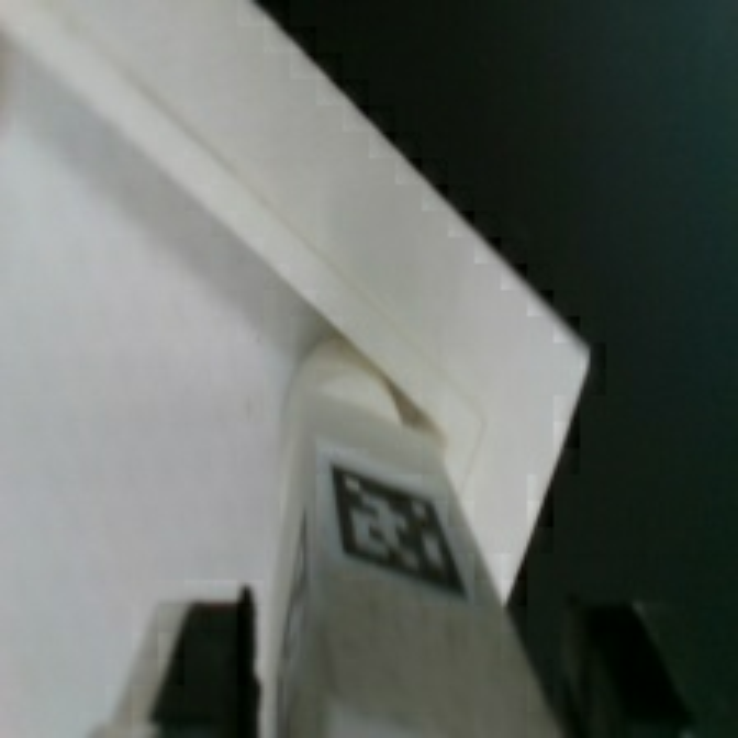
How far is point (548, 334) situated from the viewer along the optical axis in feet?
0.423

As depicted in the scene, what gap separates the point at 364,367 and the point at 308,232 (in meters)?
0.025

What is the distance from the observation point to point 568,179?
0.156 meters

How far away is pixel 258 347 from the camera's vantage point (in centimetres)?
14.8

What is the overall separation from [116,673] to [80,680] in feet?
0.034

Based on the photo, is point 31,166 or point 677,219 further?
point 677,219

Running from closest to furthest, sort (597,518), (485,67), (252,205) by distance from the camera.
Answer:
(252,205), (485,67), (597,518)

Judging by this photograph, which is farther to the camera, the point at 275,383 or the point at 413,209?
the point at 275,383

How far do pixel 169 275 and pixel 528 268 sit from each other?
0.340 feet

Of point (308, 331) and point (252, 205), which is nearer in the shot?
point (252, 205)

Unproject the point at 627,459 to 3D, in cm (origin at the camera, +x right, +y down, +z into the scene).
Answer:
(8.3, 1.8, 17.0)

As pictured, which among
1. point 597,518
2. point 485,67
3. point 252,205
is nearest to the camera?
point 252,205

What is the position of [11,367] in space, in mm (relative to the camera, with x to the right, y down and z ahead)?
(-98, 1, 140)

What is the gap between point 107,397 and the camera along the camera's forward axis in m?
0.145

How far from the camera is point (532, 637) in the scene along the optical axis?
17.4cm

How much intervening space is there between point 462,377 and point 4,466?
0.411 feet

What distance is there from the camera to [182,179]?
115 millimetres

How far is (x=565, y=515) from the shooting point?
17.0 cm

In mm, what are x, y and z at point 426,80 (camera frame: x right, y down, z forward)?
(15, -45, 146)

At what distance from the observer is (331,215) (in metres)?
0.119

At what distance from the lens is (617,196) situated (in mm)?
158

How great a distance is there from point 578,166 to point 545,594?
0.257 feet

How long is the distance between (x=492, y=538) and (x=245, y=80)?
86 mm
